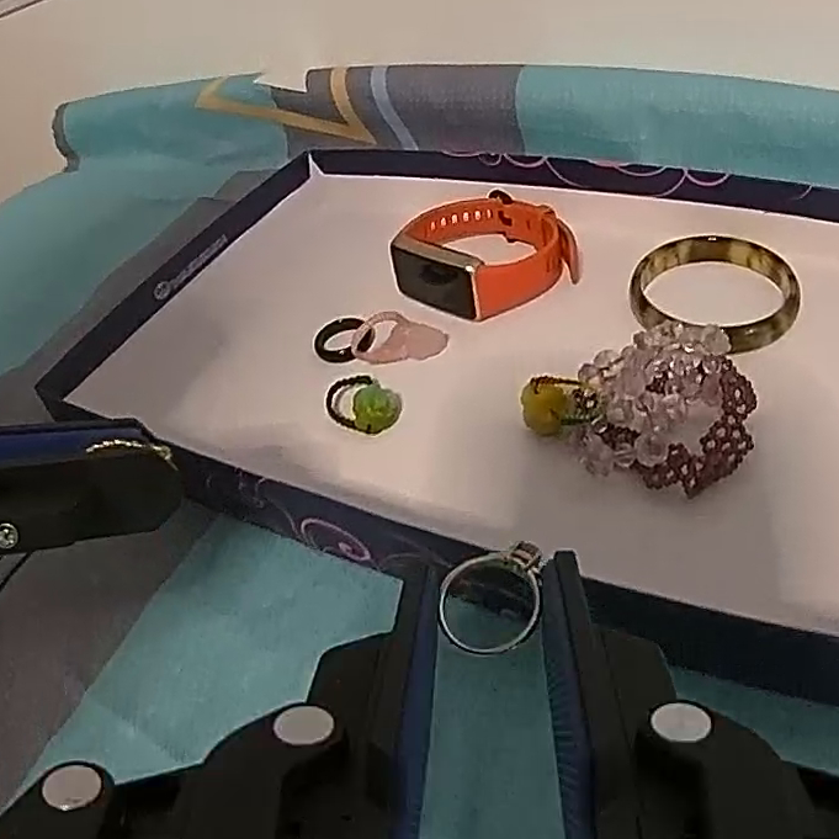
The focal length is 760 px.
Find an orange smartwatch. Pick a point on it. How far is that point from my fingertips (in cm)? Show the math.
Where the fingertips would meet: pixel (491, 605), depth ≈ 12.9 cm
Orange smartwatch: pixel (441, 276), depth ≈ 27.1 cm
Forward = object depth - fingertip depth = 27.1 - 12.9 = 14.2 cm
Right of the fingertips ≈ -1.7 cm
Down from the fingertips ≈ -8.0 cm
Total distance = √(forward² + right² + down²) = √(14.2² + (-1.7)² + (-8.0)²) = 16.4 cm
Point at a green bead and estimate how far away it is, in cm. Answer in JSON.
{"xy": [372, 404], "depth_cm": 23.9}
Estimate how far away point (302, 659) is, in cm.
18.6
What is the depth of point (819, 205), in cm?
26.1
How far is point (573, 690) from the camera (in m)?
0.087
